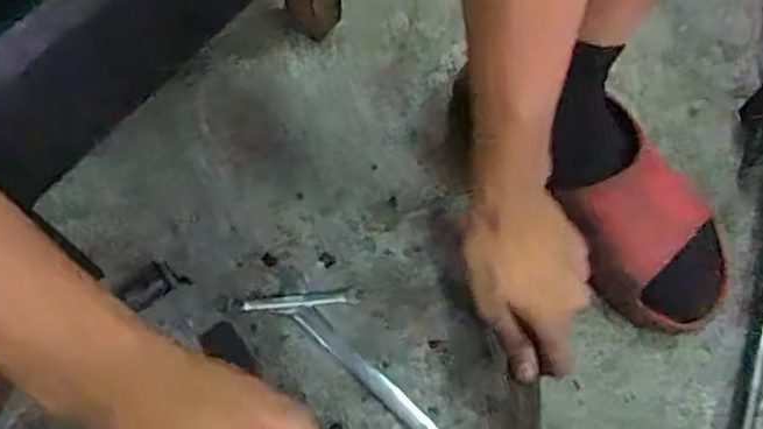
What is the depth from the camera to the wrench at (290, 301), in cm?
56.1
